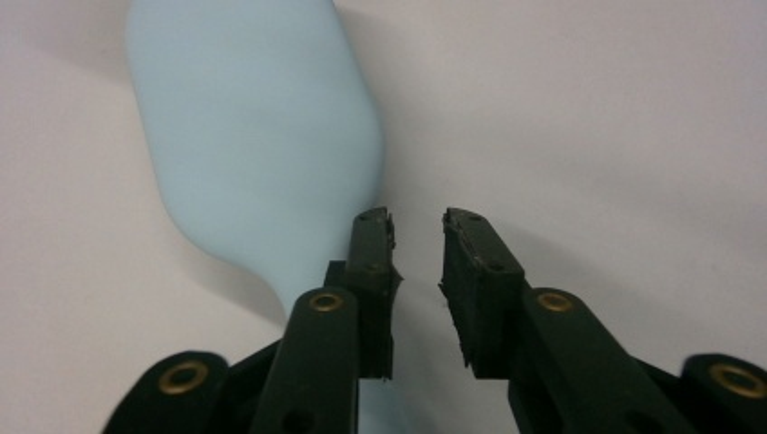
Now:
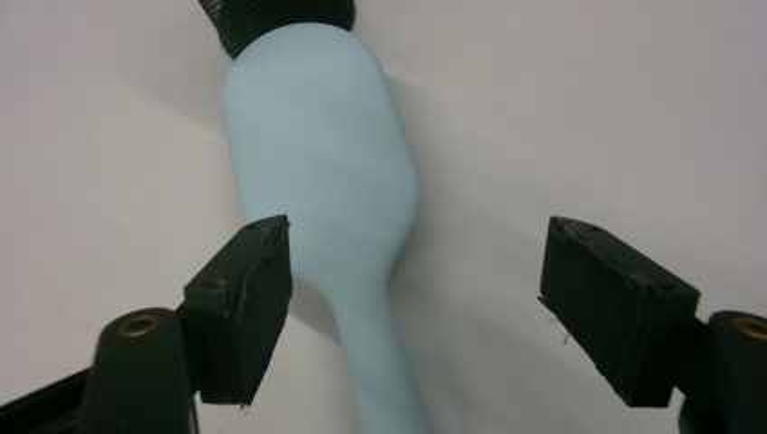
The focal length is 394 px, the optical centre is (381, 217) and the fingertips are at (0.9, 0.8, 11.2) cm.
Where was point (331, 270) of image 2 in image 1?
[272, 246]
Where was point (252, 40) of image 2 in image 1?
out of view
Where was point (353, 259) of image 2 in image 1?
[300, 231]
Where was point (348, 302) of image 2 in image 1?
[295, 285]
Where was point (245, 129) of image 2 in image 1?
[156, 78]
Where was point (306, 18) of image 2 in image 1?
out of view
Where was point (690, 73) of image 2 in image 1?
out of view
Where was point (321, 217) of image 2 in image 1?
[258, 182]
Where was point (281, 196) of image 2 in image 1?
[207, 158]
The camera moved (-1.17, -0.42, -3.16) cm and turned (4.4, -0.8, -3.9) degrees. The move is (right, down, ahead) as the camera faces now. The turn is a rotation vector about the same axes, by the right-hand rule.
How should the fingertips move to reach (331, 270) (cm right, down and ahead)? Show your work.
Same point in image 1: (272, 246)
Lens distortion: small
Corrected for the turn = (272, 246) rotated by (-4.4, 0.8, 3.9) degrees = (274, 269)
Shift in x = 274 − 331 = -57 px
Pixels from centre = 274 − 381 = -107 px
Depth = (focal length × move right − pixels from centre × move ahead) ÷ shift = (394 × (-1.17) − (-107) × (-3.16)) ÷ (-57) = (-460.98 − 338.12) ÷ (-57) = -799.1 ÷ (-57) = 14.0 cm
Right of the camera = (x − centre x) × depth ÷ focal length = (331 − 381) × 14.0 ÷ 394 = -1.8 cm
Down from the camera = (y − centre y) × depth ÷ focal length = (270 − 217) × 14.0 ÷ 394 = 1.9 cm
From the fingertips = (right, down, depth) − fingertips = (-1.8, 1.9, 14.0) − (0.9, 0.8, 11.2) = (-2.7, 1.1, 2.8) cm
Between the fingers? no
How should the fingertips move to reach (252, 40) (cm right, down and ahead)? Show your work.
Same point in image 1: out of view, so can't triangulate
Depth by eye ≈ 20.1 cm
Right of the camera = (x − centre x) × depth ÷ focal length = (252 − 381) × 20.1 ÷ 394 = -6.6 cm
Down from the camera = (y − centre y) × depth ÷ focal length = (40 − 217) × 20.1 ÷ 394 = -9.0 cm
From the fingertips = (right, down, depth) − fingertips = (-6.6, -9.0, 20.1) − (0.9, 0.8, 11.2) = (-7.5, -9.8, 8.9) cm
Between the fingers? no
